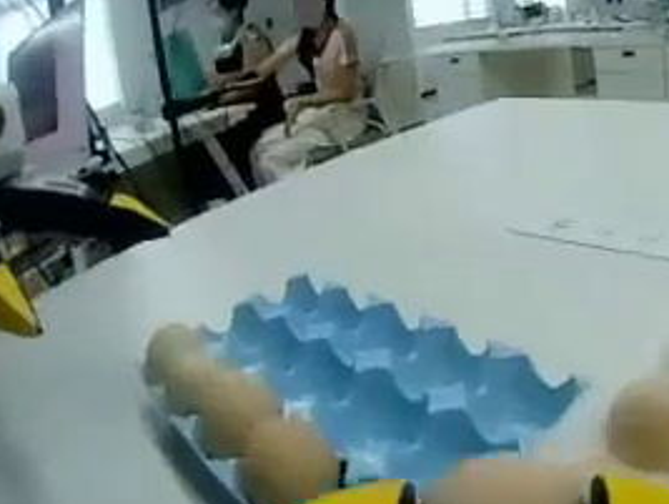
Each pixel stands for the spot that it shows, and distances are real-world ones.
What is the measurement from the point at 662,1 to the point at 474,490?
20.836 feet

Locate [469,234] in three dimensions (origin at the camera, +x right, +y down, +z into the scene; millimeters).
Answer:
(122, -16, 464)

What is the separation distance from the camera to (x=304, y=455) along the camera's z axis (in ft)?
0.636

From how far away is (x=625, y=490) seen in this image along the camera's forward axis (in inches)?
3.32

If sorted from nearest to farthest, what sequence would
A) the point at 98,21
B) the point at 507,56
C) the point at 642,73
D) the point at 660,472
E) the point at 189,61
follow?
the point at 660,472 < the point at 189,61 < the point at 642,73 < the point at 507,56 < the point at 98,21

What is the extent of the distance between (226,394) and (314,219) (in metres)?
0.385

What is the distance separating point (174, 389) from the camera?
262mm

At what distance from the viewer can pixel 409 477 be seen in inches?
8.06

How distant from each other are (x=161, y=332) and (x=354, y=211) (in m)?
0.320

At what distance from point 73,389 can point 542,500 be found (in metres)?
0.395

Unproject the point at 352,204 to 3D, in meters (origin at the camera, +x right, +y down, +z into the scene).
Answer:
(0.020, -0.056, 0.620)

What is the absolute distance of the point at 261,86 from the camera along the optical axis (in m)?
2.500

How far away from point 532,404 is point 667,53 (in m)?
2.556

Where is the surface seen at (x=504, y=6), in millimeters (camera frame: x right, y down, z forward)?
(1863, -2933, 5502)

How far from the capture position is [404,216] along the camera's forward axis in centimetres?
54.0

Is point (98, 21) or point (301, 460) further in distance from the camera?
point (98, 21)

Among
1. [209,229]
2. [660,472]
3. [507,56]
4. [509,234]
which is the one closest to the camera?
[660,472]

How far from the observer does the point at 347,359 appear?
0.916ft

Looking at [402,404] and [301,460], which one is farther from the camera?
[402,404]

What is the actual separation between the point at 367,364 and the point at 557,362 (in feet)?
0.356

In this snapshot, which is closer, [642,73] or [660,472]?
[660,472]

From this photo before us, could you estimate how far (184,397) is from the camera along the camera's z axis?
257mm

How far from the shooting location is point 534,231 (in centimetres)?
43.4
